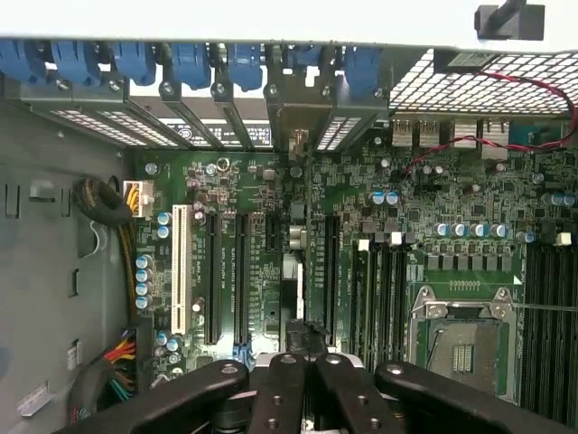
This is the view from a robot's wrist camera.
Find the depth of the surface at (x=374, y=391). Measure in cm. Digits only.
9
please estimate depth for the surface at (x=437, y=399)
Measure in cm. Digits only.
9
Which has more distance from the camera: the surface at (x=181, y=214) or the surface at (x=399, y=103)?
surface at (x=181, y=214)
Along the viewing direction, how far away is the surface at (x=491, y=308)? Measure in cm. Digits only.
25
